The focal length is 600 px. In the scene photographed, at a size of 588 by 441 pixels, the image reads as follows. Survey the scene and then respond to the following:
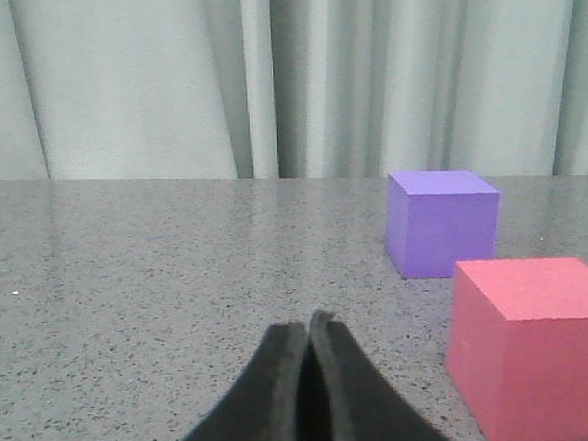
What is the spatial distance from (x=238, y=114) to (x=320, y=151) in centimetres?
9.7

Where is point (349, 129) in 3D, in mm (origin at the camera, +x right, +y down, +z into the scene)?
(62, -102, 670)

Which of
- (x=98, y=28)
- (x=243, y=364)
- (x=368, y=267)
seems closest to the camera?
(x=243, y=364)

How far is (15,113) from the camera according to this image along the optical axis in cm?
61.6

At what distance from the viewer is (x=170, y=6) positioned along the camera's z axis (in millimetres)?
594

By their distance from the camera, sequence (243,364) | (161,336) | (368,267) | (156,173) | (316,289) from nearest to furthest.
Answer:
(243,364), (161,336), (316,289), (368,267), (156,173)

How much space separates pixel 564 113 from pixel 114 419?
1.945 feet

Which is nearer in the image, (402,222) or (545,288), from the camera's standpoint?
(545,288)

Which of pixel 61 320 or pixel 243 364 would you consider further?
pixel 61 320

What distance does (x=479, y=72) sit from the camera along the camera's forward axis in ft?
2.131

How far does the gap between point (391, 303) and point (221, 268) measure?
12.3cm

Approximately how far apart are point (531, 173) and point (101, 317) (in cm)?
50.6

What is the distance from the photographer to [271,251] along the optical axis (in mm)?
449

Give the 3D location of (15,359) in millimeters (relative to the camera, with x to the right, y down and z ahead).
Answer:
(-142, 71, 310)

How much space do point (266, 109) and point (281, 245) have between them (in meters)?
0.220

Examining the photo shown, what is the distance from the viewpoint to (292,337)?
0.109 metres

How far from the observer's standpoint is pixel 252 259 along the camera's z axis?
436 millimetres

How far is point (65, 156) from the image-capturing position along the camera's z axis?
25.24 inches

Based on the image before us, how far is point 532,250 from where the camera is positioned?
451mm

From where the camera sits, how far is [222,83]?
63.7 centimetres

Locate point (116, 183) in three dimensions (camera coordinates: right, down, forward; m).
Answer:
(-0.185, -0.039, 0.634)

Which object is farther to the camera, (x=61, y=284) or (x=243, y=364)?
(x=61, y=284)

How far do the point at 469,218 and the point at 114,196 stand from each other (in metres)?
0.348
